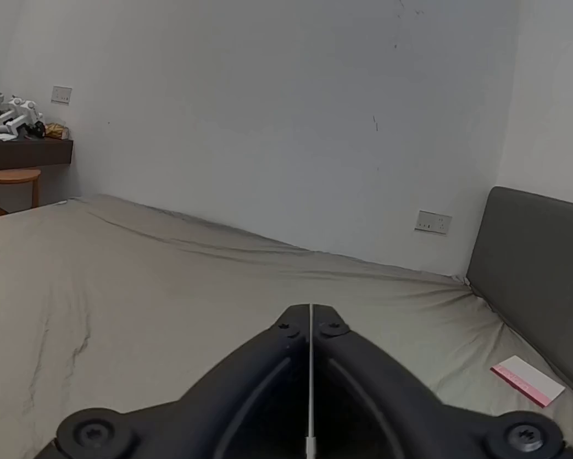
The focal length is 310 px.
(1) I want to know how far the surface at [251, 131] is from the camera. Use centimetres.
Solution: Roughly 139.1 cm.
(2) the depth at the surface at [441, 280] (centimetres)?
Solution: Its depth is about 137.8 cm.
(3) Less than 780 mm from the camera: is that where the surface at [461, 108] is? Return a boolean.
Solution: false
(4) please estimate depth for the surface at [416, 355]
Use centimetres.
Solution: 78.1 cm, roughly.
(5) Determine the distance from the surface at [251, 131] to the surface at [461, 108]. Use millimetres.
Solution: About 1021 mm apart.
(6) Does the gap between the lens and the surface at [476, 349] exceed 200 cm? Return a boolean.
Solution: false
